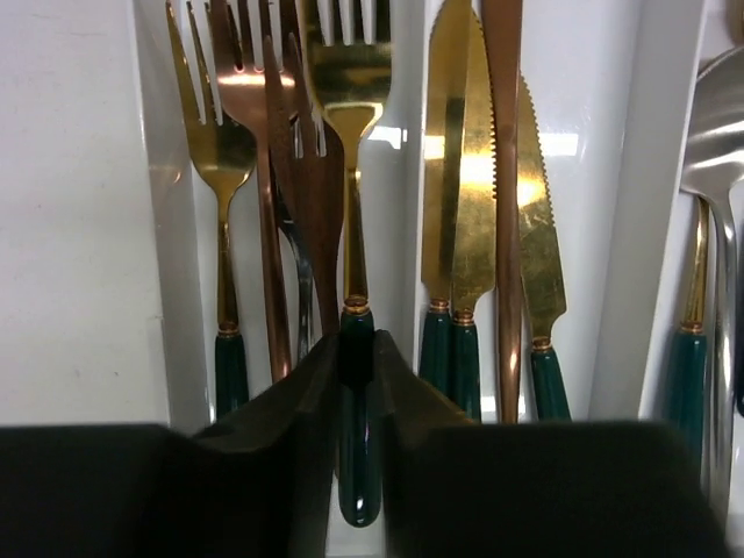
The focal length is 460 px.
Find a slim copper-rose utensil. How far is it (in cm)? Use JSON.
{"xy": [507, 223], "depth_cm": 16.7}
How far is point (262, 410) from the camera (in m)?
0.084
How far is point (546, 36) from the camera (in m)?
0.158
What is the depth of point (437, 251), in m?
0.170
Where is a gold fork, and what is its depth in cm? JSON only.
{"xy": [350, 74], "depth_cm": 12.8}
